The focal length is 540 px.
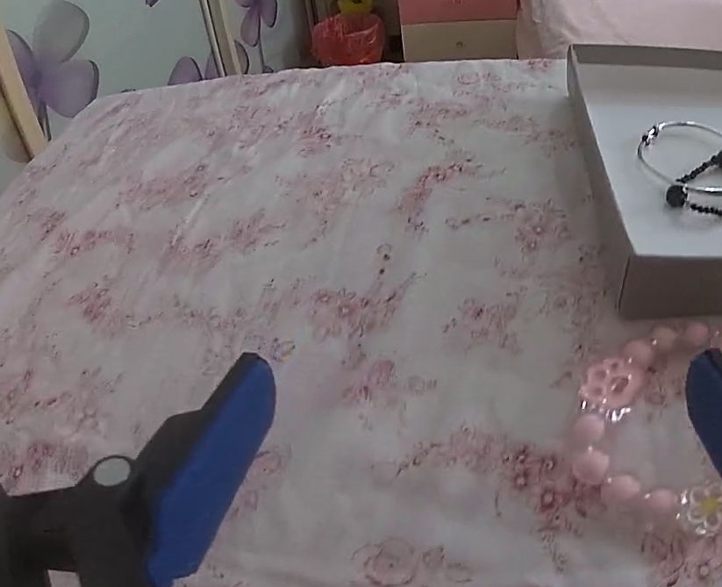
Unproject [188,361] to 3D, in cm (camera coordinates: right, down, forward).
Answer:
(-7.6, 3.0, 22.5)

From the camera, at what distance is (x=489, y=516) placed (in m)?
0.158

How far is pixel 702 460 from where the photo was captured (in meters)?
0.149

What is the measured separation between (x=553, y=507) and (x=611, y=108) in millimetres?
258

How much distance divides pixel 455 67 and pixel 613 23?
1076mm

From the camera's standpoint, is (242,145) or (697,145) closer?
(697,145)

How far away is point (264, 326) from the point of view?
232mm

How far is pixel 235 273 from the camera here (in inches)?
10.20

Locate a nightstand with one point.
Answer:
(459, 3)

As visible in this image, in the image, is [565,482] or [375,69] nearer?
[565,482]

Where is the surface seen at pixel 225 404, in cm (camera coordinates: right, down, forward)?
(-2.6, 2.1, 9.9)

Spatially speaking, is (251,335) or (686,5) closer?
(251,335)

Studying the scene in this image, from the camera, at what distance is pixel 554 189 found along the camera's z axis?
0.855ft

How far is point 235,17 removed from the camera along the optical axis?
146.7 cm

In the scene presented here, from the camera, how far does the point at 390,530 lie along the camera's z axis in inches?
6.35

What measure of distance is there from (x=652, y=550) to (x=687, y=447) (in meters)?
0.040

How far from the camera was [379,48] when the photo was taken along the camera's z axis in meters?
1.824

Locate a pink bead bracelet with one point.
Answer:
(599, 431)
